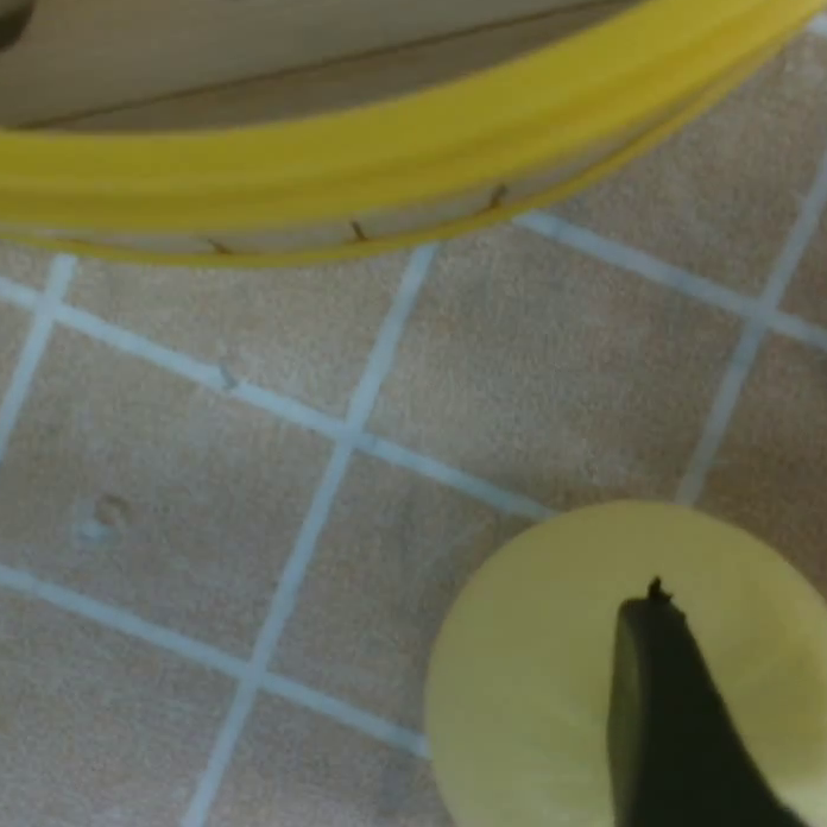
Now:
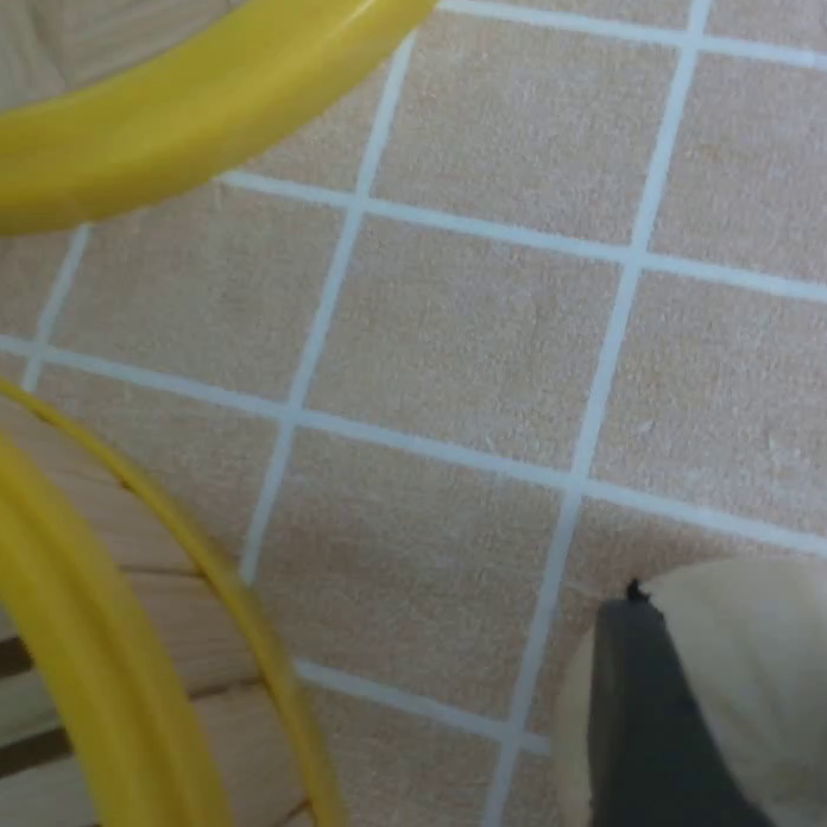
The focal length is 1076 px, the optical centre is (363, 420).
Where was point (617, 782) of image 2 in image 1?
on the gripper
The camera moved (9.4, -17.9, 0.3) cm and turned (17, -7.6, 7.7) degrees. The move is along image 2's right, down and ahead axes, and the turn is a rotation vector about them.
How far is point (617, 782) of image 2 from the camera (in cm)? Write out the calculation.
Match in image 1: it moves with the camera, so can't triangulate
Depth by eye ~ 8.5 cm
